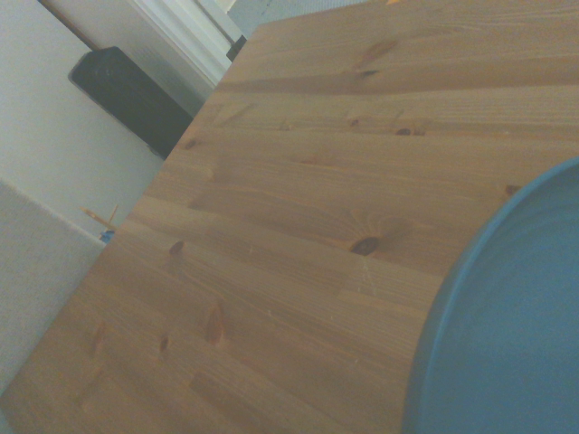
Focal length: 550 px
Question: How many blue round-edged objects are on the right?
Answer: There is one.

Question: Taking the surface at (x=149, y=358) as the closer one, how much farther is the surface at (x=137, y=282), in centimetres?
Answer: about 11.4 cm

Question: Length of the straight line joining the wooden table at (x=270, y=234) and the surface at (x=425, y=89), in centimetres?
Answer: about 23.2 cm

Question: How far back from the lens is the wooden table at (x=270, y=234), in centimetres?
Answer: about 61.7 cm

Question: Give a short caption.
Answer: A tilted view of a knotty wooden table with a blue curved object at the right edge.

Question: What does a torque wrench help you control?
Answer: It helps you control how tightly a bolt or nut is fastened.

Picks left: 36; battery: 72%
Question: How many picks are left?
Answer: There are 36 picks left.

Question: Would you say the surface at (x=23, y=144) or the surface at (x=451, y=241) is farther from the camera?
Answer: the surface at (x=23, y=144)

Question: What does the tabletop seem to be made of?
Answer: Knotty wood

